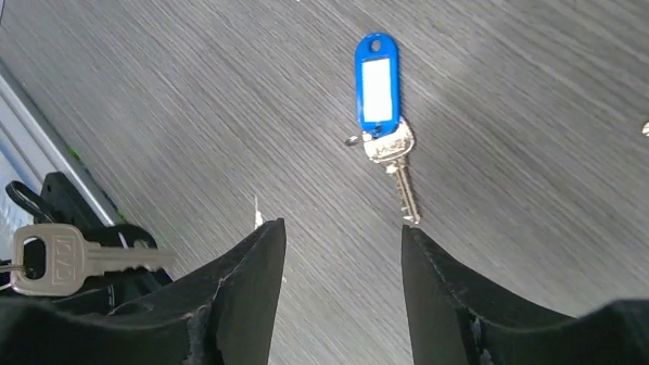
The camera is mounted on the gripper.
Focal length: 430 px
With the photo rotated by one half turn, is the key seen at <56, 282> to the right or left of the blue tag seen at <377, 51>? Right
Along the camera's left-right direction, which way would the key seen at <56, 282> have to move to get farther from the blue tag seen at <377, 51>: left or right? Left
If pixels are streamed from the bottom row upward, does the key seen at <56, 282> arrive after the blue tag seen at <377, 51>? No
